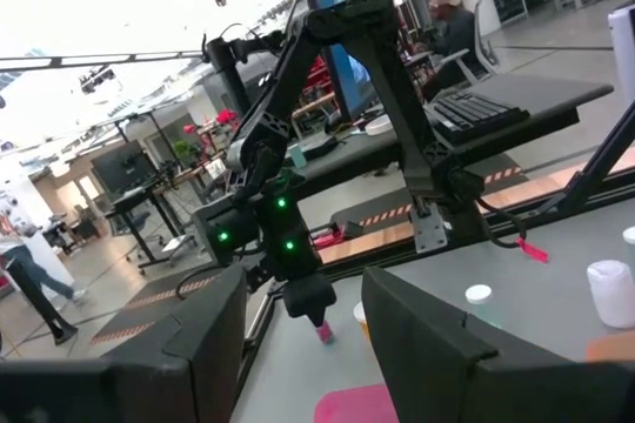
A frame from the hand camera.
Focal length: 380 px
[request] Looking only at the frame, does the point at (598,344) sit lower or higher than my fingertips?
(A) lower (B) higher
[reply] (A)
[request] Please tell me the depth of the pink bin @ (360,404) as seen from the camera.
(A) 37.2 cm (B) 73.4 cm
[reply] (A)
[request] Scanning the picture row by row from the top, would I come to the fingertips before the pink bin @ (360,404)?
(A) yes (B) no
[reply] (A)
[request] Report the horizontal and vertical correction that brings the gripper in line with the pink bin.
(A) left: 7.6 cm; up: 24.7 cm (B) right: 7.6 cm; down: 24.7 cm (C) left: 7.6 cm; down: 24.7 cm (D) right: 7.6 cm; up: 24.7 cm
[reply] (B)
